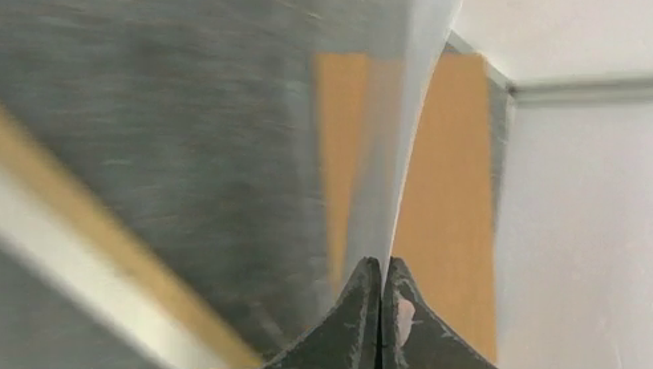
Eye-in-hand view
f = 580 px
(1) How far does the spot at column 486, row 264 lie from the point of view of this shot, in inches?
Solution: around 28 inches
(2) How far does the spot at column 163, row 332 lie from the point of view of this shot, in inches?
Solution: around 15 inches
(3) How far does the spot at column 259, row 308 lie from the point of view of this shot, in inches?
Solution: around 17 inches
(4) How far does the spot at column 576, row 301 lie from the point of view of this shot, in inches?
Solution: around 27 inches
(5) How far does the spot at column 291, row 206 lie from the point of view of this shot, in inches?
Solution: around 18 inches
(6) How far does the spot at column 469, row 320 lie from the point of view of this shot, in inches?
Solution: around 27 inches
